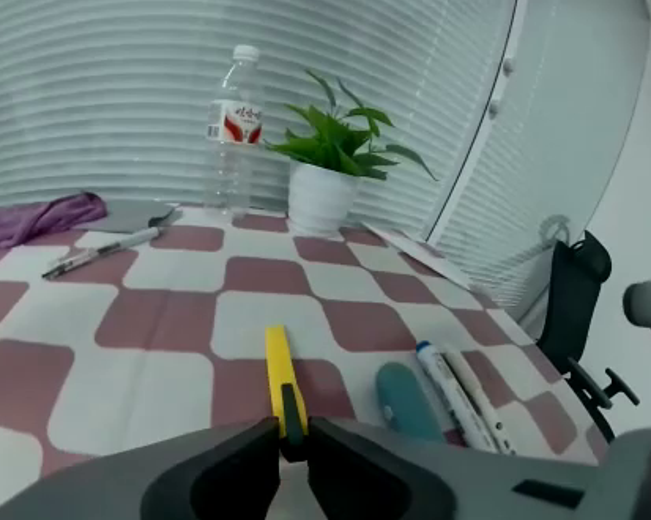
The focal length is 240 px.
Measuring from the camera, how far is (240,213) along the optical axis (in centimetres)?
33.7

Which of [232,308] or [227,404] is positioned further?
[232,308]

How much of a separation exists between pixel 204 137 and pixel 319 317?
1.137 feet

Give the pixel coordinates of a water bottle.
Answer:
(237,136)

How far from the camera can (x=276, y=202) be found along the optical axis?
0.439 metres

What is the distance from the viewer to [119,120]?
0.273 meters

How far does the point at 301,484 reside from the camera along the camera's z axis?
84 millimetres

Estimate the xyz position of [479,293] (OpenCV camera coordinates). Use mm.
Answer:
(257, 48, 364)

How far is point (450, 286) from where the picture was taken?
1.149ft

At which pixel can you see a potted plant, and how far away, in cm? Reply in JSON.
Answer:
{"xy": [322, 193], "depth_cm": 31.5}

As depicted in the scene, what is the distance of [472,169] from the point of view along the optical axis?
51.4cm

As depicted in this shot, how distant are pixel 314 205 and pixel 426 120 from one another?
0.330 metres

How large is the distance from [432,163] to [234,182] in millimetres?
427

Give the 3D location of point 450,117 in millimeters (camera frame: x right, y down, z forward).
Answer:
(267, -307, 463)

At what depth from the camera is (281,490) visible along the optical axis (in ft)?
0.257

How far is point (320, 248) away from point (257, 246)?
0.087m

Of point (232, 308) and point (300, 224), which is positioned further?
point (300, 224)

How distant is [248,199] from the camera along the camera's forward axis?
334 millimetres

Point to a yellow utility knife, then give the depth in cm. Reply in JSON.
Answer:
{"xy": [278, 367], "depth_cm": 12.7}
